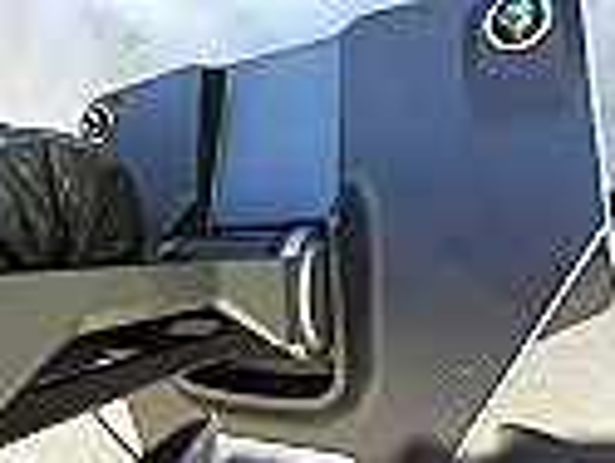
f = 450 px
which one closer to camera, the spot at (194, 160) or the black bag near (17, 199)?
Between the spot at (194, 160) and the black bag near (17, 199), the one that comes first in depth is the black bag near (17, 199).

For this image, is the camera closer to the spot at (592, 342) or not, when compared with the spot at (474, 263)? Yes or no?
No.

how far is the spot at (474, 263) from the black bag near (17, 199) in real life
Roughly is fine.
Straight-line distance, the black bag near (17, 199) to the spot at (474, 263): 354mm.

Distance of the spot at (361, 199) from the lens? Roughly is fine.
From where the picture was taken, the spot at (361, 199) is about 420mm away.

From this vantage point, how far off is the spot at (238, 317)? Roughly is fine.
The picture puts the spot at (238, 317) at a depth of 316mm.

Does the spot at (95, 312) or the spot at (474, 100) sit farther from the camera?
In terms of distance to the camera, between the spot at (95, 312) and the spot at (474, 100) the larger belongs to the spot at (474, 100).

